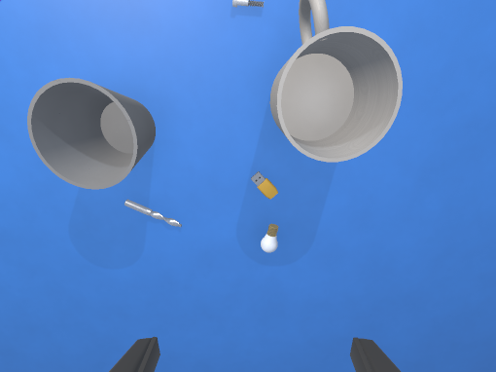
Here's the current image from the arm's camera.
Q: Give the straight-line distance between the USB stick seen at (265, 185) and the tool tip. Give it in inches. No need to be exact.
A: 9 in
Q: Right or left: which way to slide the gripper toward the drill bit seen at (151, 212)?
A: left
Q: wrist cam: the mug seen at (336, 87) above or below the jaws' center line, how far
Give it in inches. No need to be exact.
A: up by 4 in
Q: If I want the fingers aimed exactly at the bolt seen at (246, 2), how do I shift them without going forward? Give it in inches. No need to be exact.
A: left by 0 in, up by 6 in
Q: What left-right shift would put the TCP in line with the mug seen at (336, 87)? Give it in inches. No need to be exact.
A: right by 3 in
